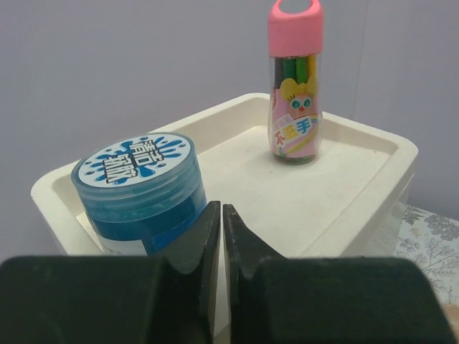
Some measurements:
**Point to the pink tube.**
[295, 86]

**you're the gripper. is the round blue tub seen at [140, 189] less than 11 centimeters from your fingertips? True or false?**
true

